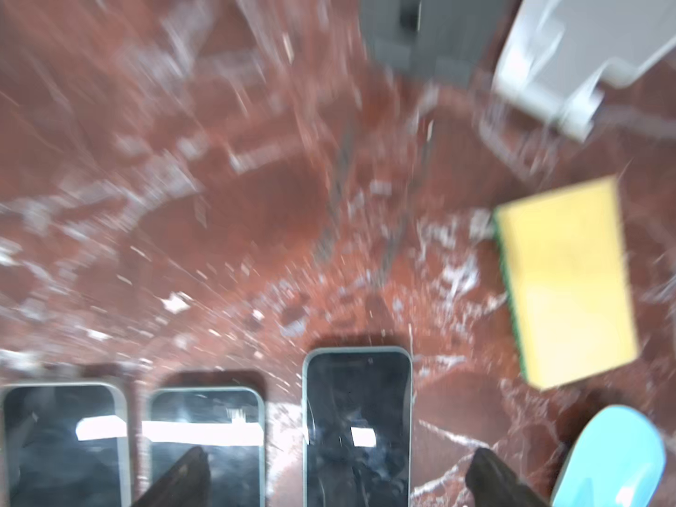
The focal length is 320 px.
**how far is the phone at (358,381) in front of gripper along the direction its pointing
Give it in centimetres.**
10.2 cm

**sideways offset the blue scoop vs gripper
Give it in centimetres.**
Right: 19.7 cm

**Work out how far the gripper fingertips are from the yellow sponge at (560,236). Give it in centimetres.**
19.4 cm

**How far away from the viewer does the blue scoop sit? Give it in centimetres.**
22.4 cm

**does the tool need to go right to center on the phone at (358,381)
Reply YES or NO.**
YES

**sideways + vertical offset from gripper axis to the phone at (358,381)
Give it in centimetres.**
Right: 1.7 cm and down: 6.6 cm

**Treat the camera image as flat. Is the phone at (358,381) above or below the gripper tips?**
Above

